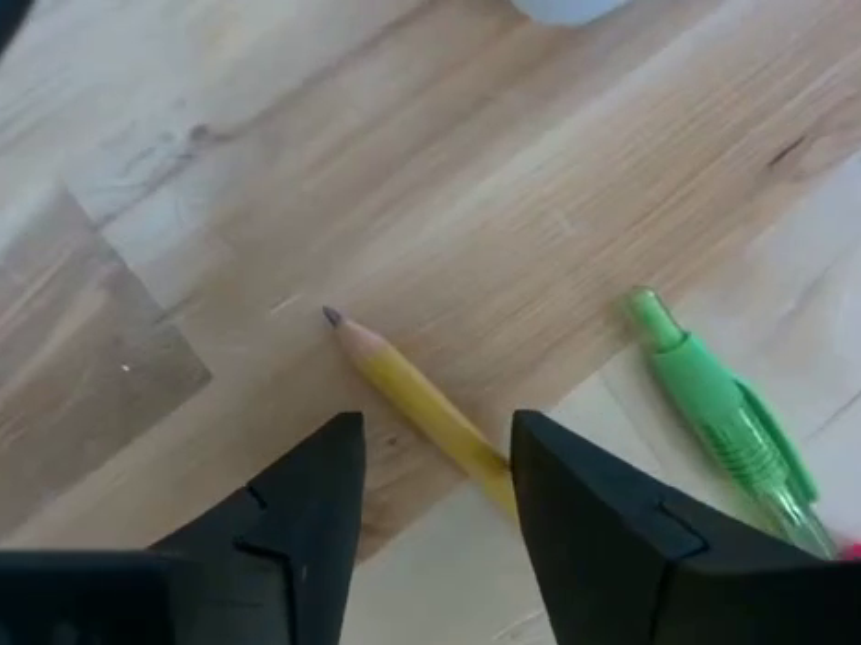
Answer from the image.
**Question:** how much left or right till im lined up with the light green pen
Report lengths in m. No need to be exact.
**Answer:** For the light green pen: 0.05 m to the right.

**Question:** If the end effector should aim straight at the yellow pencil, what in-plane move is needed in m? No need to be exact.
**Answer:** Correction is 0.01 m to the left and 0.01 m up.

